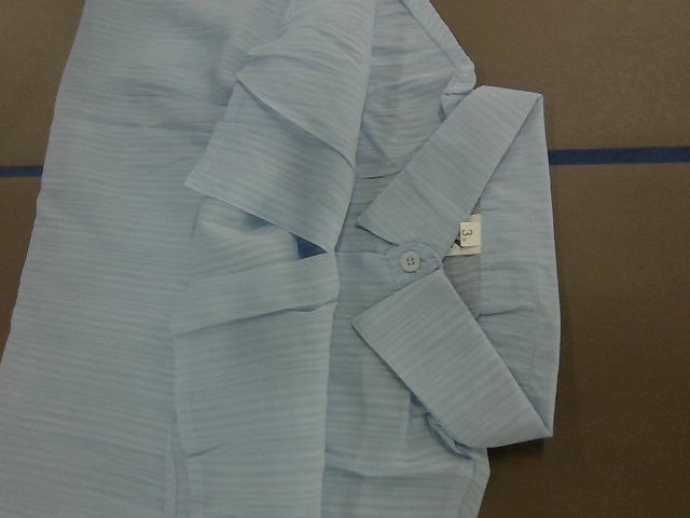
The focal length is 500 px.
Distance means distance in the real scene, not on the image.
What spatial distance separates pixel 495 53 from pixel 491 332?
184 mm

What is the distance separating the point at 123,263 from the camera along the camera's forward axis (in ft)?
1.21

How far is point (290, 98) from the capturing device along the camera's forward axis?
35.6cm

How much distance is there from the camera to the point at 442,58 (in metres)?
0.34

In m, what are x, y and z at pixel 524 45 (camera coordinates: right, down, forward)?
(0.116, -0.137, 0.324)

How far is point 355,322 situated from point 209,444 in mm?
119

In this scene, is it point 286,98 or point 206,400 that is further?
point 286,98

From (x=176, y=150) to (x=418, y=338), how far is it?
235 millimetres

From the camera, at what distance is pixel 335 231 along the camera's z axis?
0.33 metres

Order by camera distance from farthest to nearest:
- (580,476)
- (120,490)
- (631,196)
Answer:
(120,490) → (631,196) → (580,476)

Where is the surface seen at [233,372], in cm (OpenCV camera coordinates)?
(-7.3, 7.4, 32.1)

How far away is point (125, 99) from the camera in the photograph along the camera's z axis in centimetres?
41.5

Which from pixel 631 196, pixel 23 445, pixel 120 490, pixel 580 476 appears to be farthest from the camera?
pixel 23 445

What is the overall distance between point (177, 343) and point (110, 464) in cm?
8.9

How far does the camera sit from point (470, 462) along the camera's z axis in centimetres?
26.8

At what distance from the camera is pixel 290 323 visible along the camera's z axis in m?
0.32

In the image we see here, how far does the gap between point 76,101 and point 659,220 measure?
17.75 inches

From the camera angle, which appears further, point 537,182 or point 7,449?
point 7,449

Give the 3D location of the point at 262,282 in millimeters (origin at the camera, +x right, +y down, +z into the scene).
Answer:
(-56, 16, 331)

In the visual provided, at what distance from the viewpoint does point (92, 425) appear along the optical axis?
340 millimetres

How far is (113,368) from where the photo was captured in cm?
34.8

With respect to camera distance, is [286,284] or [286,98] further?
[286,98]

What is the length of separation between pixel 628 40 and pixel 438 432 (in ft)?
0.86
